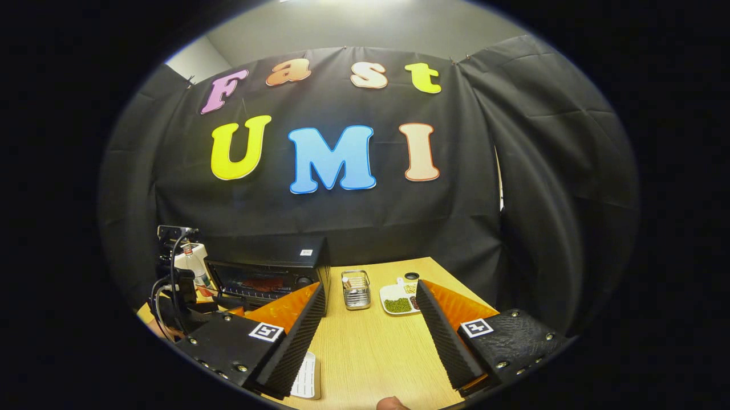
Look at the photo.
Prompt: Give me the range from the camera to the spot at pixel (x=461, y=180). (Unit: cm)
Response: Around 70.7 centimeters.

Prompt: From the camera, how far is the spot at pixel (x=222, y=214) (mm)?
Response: Around 618 millimeters.

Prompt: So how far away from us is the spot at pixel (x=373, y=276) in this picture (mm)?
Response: Around 586 millimeters.

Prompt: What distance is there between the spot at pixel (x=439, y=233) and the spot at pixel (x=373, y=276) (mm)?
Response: Around 342 millimeters.

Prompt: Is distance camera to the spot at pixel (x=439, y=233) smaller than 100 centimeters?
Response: Yes.

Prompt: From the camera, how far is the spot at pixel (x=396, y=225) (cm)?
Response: Around 69.4 centimeters.

